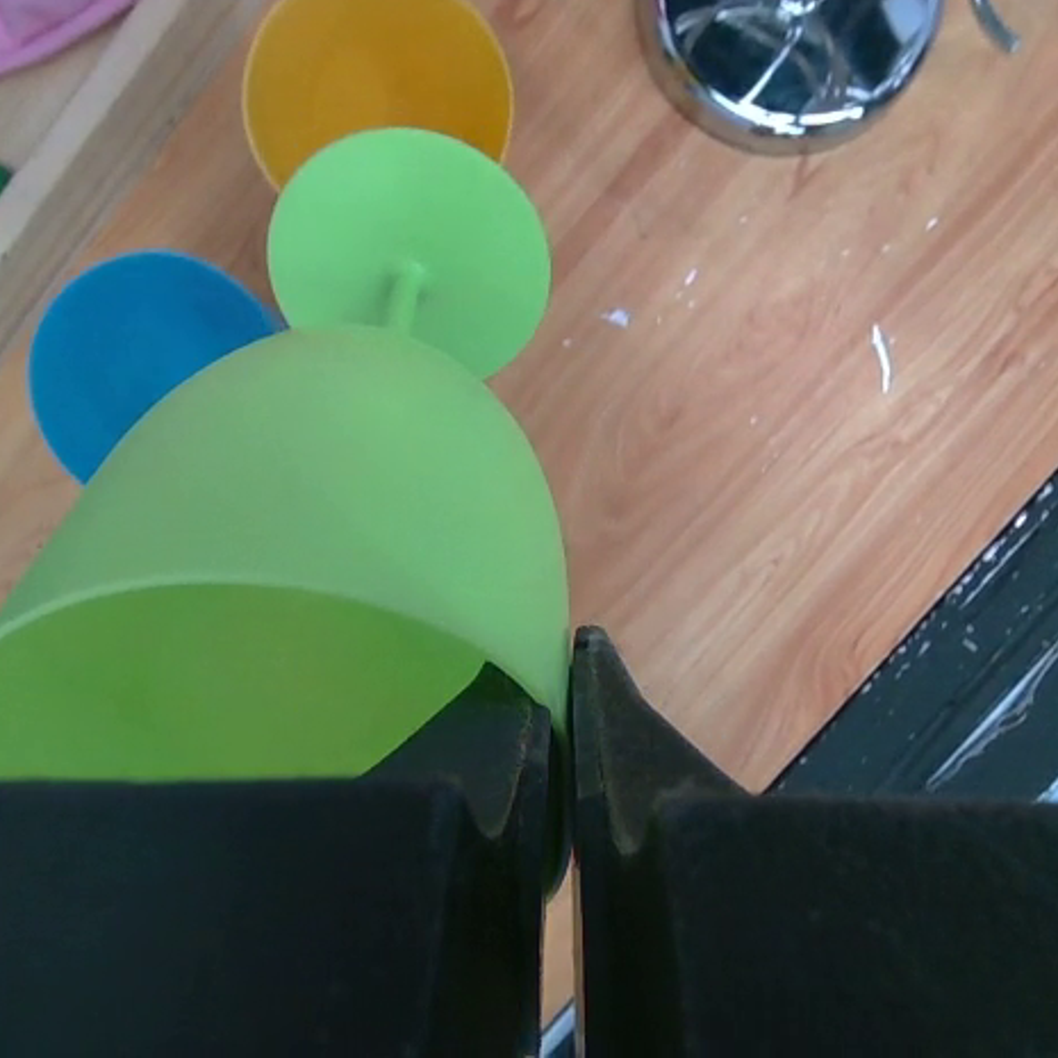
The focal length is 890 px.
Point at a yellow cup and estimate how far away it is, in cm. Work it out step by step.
Pixel: (362, 46)
Opposite edges: (244, 84), (504, 54)
Size in pixels = √((504 - 244)² + (84 - 54)²) = 262 px
Actual size ≈ 8.1 cm
Distance = focal length × actual size / size in pixels = 890 × 8.1 / 262 = 27.5 cm
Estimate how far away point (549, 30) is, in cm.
43.0
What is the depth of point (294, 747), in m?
0.155
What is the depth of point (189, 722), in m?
0.147
